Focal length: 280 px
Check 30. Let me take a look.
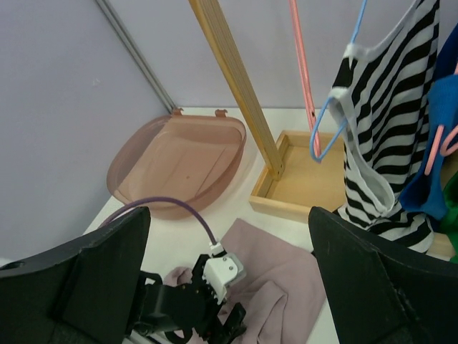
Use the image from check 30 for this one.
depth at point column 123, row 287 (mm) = 111
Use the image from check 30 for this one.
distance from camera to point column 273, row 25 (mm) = 695
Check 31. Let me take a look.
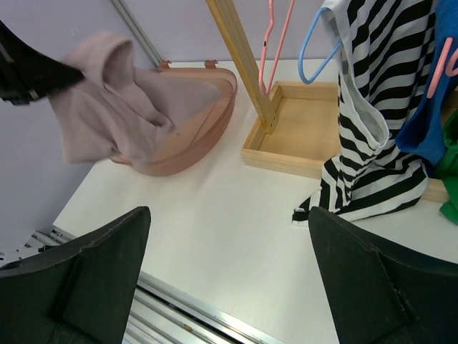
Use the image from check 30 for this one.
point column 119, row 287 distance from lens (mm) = 108
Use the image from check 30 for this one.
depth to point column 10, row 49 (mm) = 696
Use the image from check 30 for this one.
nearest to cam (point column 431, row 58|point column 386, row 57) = point column 386, row 57
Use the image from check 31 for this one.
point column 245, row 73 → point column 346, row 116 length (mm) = 280
